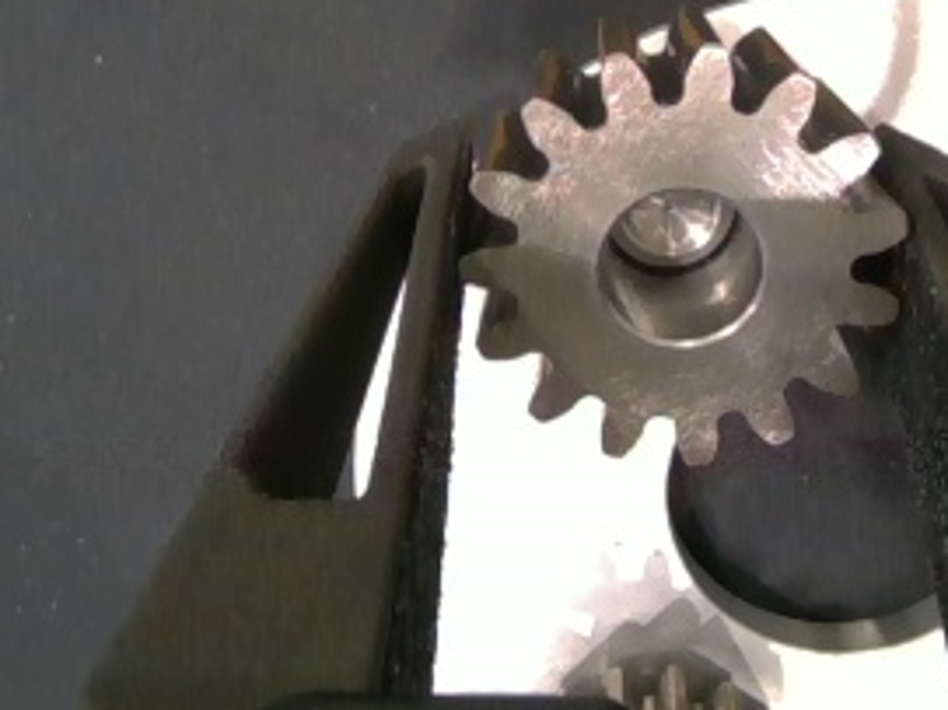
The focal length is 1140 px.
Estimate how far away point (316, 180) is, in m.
0.158
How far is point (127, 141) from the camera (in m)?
0.157
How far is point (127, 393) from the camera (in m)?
0.165
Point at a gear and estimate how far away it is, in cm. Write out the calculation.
Location: (676, 183)
Edges: (661, 417), (712, 28)
Apparent size = sqrt((712 - 661)**2 + (417 - 28)**2) = 392 px
Physical size ~ 4.0 cm
Depth = focal length * physical size / apparent size = 1140 * 4.0 / 392 = 11.6 cm
